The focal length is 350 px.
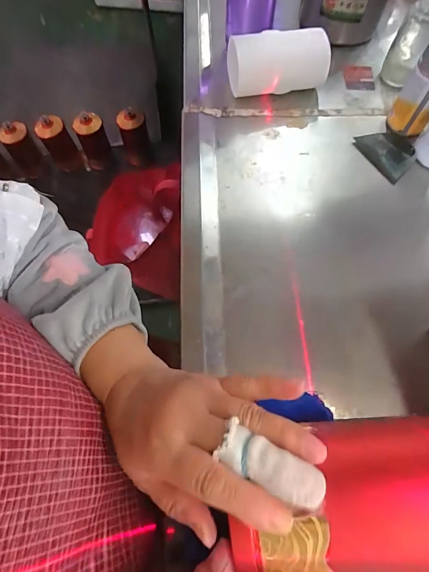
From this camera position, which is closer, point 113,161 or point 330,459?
point 330,459

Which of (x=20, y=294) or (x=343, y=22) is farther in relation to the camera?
(x=343, y=22)

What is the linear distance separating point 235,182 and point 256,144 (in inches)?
2.99

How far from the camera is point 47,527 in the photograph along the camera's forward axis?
208mm

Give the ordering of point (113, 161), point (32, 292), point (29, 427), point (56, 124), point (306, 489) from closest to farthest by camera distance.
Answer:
1. point (306, 489)
2. point (29, 427)
3. point (32, 292)
4. point (56, 124)
5. point (113, 161)

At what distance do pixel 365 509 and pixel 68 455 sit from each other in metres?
0.186

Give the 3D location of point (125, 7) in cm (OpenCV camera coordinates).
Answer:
(-43.2, -135.7, 171.3)

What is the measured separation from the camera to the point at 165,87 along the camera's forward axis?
1604 mm

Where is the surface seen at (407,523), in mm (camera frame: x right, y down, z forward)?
(107, 132, 196)

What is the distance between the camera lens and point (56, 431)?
227mm

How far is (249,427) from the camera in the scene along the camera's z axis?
0.683 feet

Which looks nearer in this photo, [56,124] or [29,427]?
[29,427]

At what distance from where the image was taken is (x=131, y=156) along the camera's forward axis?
4.010 feet

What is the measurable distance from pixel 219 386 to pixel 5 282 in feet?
0.682

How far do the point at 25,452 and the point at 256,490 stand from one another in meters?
0.133

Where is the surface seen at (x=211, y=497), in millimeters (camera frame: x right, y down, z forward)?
(-1, 112, 186)

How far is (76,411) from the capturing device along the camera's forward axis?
0.809 ft

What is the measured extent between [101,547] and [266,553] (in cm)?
13.0

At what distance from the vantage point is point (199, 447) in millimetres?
202

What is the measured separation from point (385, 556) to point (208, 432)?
117 mm

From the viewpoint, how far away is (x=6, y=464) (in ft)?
0.610

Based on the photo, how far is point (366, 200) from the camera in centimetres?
48.5

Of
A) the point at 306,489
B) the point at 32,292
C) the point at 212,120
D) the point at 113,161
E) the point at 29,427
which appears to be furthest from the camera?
the point at 113,161
